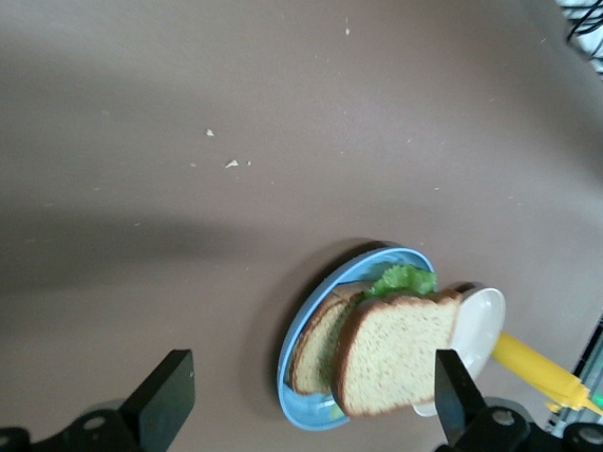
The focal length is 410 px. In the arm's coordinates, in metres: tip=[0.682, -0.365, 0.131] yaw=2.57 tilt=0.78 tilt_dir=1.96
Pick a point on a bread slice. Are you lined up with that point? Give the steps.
Bread slice: at (391, 340)
Spot straight below the gripper: (184, 220)
Offset right in the picture ≈ 0.138 m
Offset up in the picture ≈ -0.156 m
Picture right, in the arm's axes = (cos(yaw), sin(yaw)) = (cos(2.57), sin(2.57)) = (-0.841, 0.541)
Picture up, in the arm's axes = (-sin(yaw), cos(yaw)) = (-0.541, -0.841)
Move = offset right × picture right + offset up × picture up = 0.138 × (-0.841, 0.541) + (-0.156) × (-0.541, -0.841) = (-0.032, 0.206) m
Target = tip + move = (0.682, -0.365) + (-0.032, 0.206) = (0.650, -0.159) m
Length of the move = √((-0.032)² + 0.206²) = 0.208 m
Lined up (within 0.02 m)? 0.208 ≥ 0.02, so no
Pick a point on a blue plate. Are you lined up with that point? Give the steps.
Blue plate: at (315, 412)
Spot straight below the gripper: (184, 220)
Offset right in the picture ≈ 0.074 m
Offset up in the picture ≈ -0.245 m
Picture right, in the arm's axes = (cos(yaw), sin(yaw)) = (cos(2.57), sin(2.57)) = (-0.841, 0.541)
Picture up, in the arm's axes = (-sin(yaw), cos(yaw)) = (-0.541, -0.841)
Move = offset right × picture right + offset up × picture up = 0.074 × (-0.841, 0.541) + (-0.245) × (-0.541, -0.841) = (0.070, 0.246) m
Target = tip + move = (0.682, -0.365) + (0.070, 0.246) = (0.752, -0.119) m
Length of the move = √(0.070² + 0.246²) = 0.256 m
Lined up (within 0.02 m)? 0.256 ≥ 0.02, so no
